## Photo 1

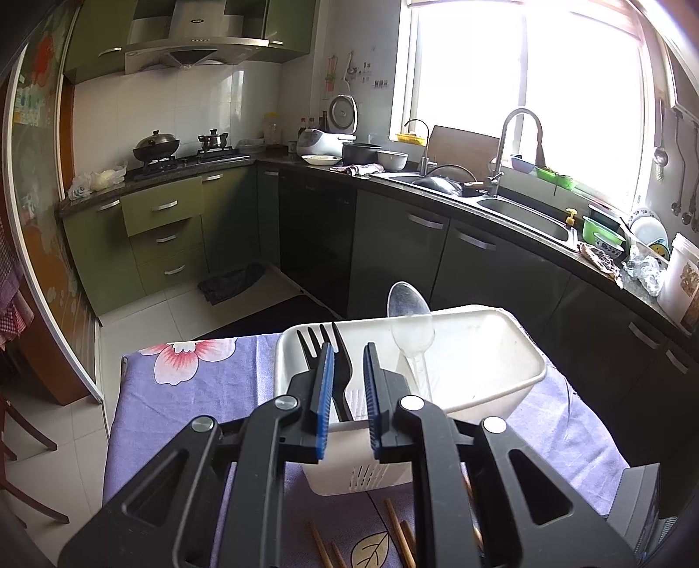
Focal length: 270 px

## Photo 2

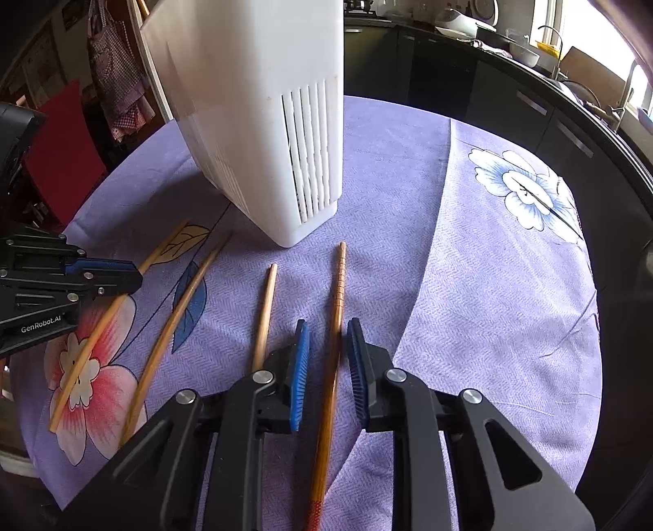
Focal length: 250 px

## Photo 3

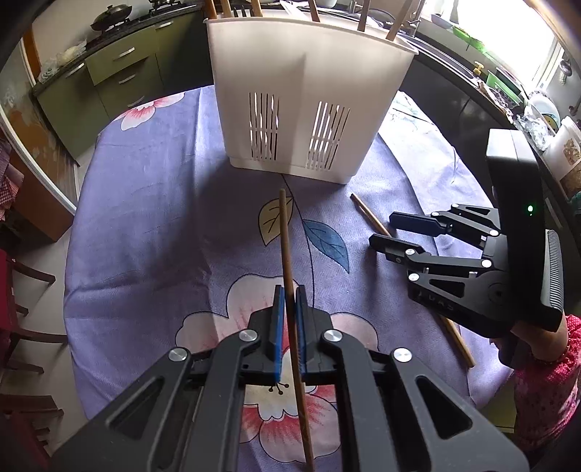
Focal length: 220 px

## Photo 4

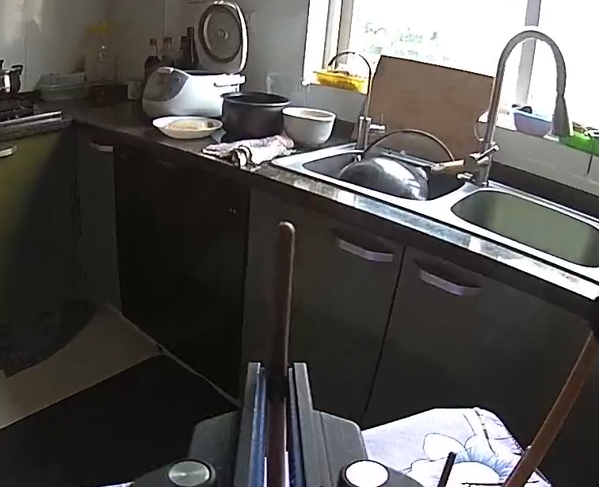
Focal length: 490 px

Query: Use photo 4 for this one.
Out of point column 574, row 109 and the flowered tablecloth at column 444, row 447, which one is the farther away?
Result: point column 574, row 109
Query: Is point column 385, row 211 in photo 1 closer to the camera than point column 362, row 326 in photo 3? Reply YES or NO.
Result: NO
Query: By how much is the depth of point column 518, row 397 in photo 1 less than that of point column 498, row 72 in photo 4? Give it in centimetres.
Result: 94.3
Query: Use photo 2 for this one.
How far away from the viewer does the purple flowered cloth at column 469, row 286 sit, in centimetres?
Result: 13.8
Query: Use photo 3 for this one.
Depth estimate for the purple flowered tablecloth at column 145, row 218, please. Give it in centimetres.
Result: 19.4
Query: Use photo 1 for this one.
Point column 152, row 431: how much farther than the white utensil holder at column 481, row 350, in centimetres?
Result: 4.4
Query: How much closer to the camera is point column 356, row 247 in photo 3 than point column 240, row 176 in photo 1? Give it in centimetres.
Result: 125.2
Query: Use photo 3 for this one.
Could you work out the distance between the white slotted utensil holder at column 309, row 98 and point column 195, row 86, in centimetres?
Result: 185.5
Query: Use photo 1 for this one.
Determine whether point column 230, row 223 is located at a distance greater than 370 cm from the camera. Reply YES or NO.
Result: NO
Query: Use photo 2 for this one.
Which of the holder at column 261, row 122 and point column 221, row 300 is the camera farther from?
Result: point column 221, row 300
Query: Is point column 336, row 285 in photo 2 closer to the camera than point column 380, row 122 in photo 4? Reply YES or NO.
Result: YES
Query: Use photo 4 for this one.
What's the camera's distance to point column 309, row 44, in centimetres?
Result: 157.7
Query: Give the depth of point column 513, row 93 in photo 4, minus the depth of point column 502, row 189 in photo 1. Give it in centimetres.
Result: 23.6
